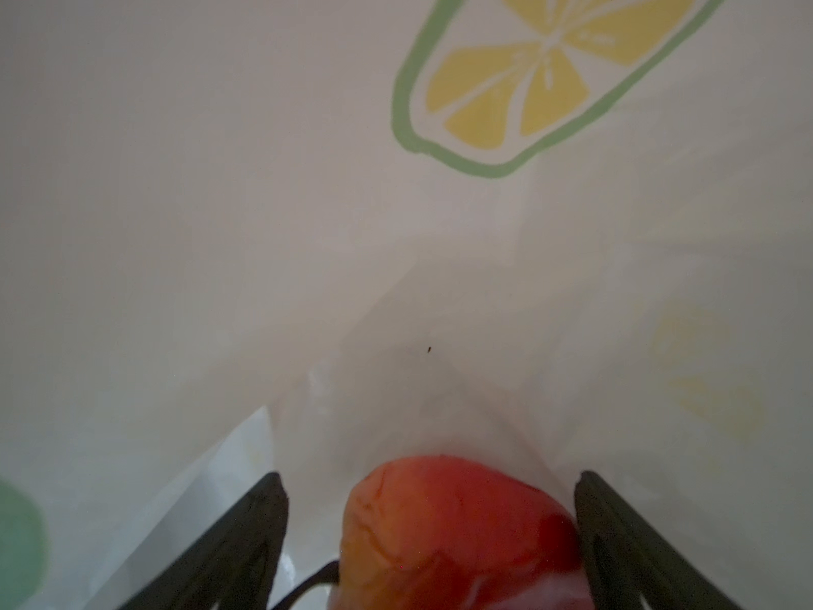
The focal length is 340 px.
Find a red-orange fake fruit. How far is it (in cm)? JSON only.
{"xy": [459, 527], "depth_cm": 8.4}
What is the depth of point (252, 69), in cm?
19.3
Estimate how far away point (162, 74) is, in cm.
21.1
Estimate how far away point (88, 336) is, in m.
0.17
